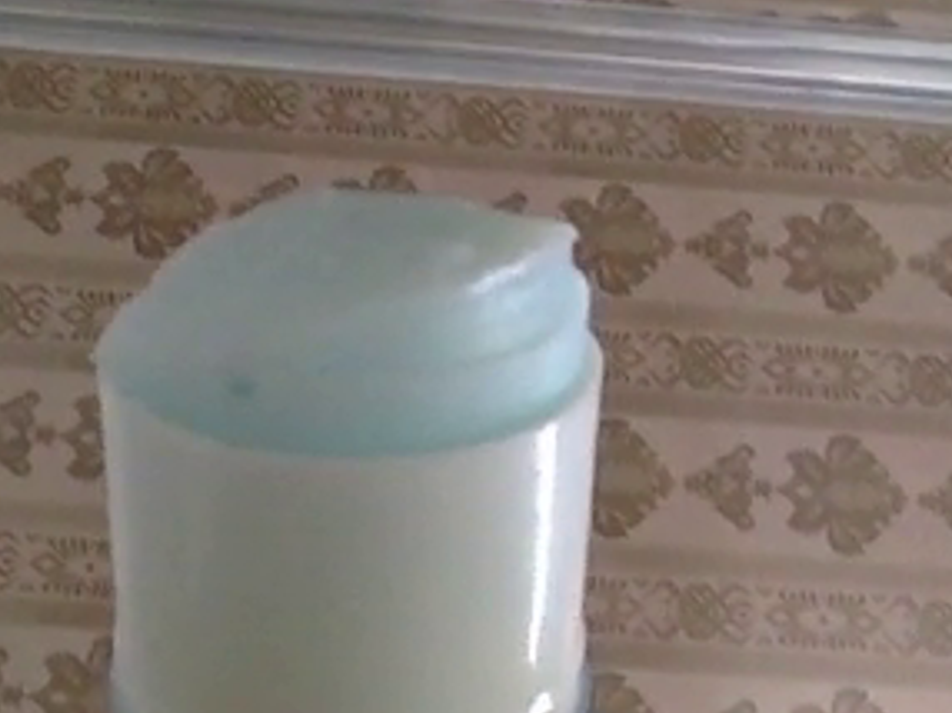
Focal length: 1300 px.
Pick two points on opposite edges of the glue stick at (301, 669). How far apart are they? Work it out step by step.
Physical size ≈ 2.3 cm
Edges: (114, 669), (584, 669)
Size in the image = 584 - 114 = 470 px
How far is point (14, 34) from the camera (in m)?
0.779
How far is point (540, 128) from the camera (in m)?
0.784
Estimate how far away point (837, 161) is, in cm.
78.6
